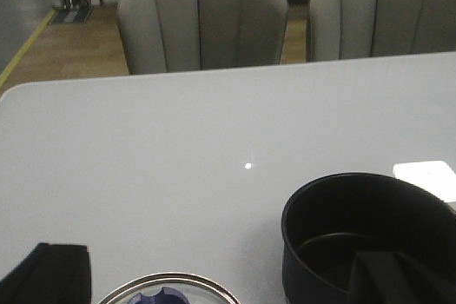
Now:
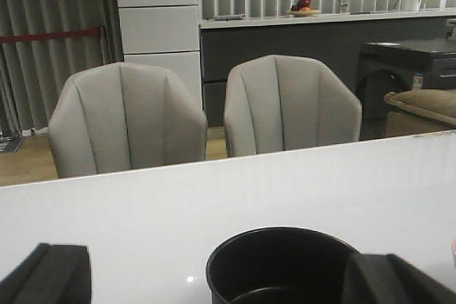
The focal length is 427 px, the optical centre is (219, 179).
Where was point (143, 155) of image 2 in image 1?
[215, 44]
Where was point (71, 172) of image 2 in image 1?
[139, 60]
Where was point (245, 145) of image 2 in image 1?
[328, 38]
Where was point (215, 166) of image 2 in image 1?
[294, 71]
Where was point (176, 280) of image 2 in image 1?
[245, 210]
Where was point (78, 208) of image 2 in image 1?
[147, 112]
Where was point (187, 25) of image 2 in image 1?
out of view
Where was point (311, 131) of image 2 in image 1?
[409, 25]
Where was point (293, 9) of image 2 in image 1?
out of view
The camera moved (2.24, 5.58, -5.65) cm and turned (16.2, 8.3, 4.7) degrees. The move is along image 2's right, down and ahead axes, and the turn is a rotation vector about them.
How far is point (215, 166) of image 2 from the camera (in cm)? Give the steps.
Same point in image 1: (294, 71)
Lens distortion: small
Corrected for the turn = (294, 71) rotated by (-16.2, -8.3, -4.7) degrees = (226, 192)
Shift in y = 192 - 166 = 26 px
Pixels from centre = 192 - 179 = 13 px
Depth = (focal length * move down - pixels from centre * move ahead) / shift = (427 * 5.58 - 13 * (-5.65)) / 26 = (2382.66 - (-73.45)) / 26 = 2456.11 / 26 = 94.5 cm
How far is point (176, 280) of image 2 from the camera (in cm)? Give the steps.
Same point in image 1: (245, 210)
Lens distortion: small
Corrected for the turn = (245, 210) rotated by (-16.2, -8.3, -4.7) degrees = (190, 338)
Shift in y = 338 - 280 = 58 px
Pixels from centre = 338 - 179 = 159 px
Depth = (focal length * move down - pixels from centre * move ahead) / shift = (427 * 5.58 - 159 * (-5.65)) / 58 = (2382.66 - (-898.35)) / 58 = 3281.01 / 58 = 56.6 cm
